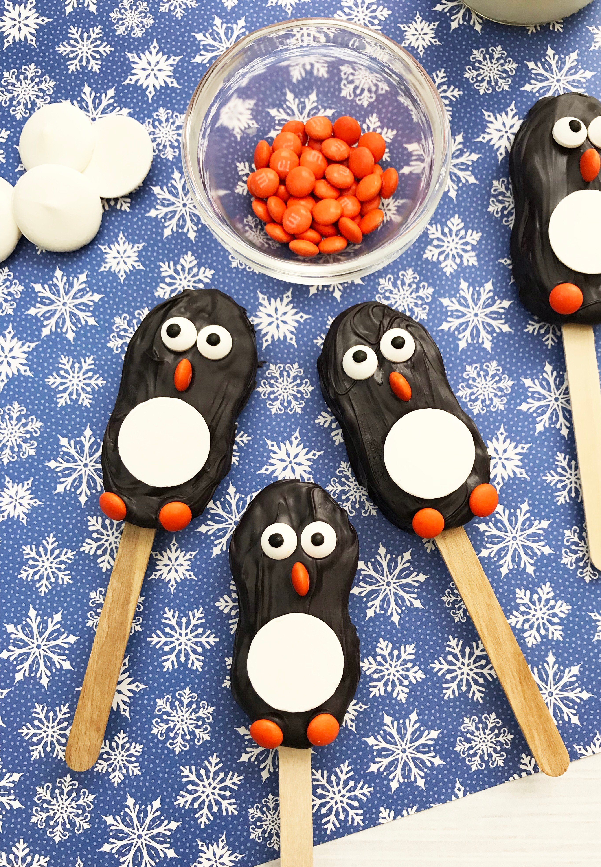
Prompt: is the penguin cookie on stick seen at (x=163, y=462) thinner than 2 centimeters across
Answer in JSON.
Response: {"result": false}

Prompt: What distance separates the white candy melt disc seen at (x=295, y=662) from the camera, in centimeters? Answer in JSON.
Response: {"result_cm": 26.5}

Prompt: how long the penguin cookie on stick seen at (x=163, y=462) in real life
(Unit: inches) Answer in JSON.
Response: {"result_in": 5.8}

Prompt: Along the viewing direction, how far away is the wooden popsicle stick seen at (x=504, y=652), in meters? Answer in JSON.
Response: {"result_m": 0.272}

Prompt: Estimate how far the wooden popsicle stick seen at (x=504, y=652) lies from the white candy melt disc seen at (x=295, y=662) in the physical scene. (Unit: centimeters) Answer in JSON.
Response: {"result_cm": 6.2}

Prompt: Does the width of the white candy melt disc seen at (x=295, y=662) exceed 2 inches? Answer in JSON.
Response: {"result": false}

